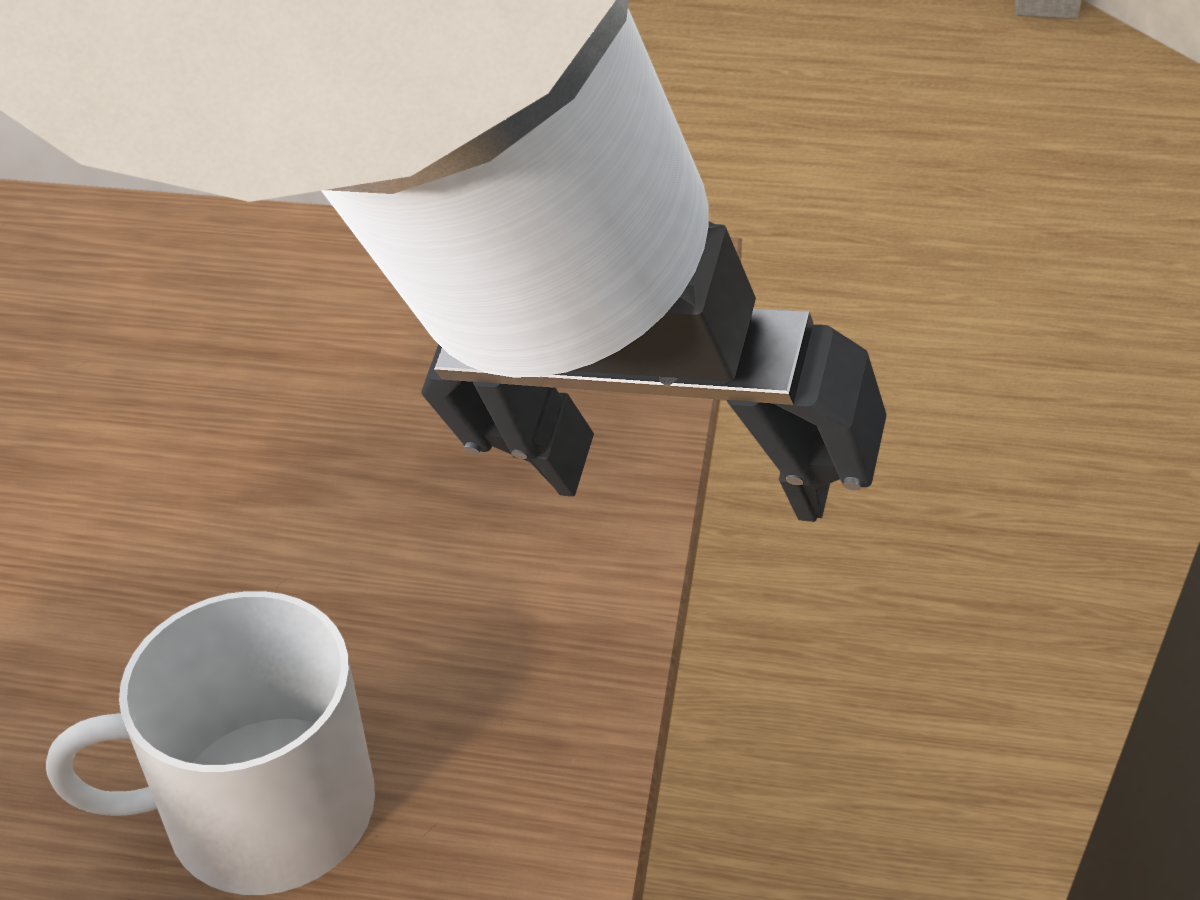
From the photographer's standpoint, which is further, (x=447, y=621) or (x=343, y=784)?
(x=447, y=621)

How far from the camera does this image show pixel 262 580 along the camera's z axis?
29.63 inches

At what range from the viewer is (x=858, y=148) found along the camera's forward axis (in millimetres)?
2612

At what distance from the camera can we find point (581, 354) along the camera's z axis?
1.050ft

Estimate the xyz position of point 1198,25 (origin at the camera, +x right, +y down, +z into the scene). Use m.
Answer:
(1.088, -0.771, 2.768)

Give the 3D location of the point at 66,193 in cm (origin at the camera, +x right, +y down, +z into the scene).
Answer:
(-35.1, -16.9, 100.2)

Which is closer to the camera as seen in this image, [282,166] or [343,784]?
[282,166]

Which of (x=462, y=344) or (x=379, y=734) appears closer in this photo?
(x=462, y=344)

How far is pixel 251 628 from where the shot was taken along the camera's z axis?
64.3cm

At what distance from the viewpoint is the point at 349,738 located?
609mm

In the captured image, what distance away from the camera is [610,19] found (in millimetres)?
264

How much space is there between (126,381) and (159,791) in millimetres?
334

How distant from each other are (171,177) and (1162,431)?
2.048 m

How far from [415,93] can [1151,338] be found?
7.165ft

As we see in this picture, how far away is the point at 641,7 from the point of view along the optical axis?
9.812 ft

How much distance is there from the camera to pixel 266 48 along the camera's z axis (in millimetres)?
207

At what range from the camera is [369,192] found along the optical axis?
0.879ft

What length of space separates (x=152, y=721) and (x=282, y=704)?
67 millimetres

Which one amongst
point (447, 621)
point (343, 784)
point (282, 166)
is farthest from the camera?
point (447, 621)

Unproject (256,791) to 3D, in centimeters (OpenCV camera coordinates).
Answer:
(-13.1, 13.0, 57.9)

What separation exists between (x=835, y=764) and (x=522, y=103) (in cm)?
156.1

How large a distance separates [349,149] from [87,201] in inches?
33.01

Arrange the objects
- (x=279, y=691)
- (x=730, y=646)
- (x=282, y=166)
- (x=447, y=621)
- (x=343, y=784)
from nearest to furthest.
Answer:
(x=282, y=166), (x=343, y=784), (x=279, y=691), (x=447, y=621), (x=730, y=646)
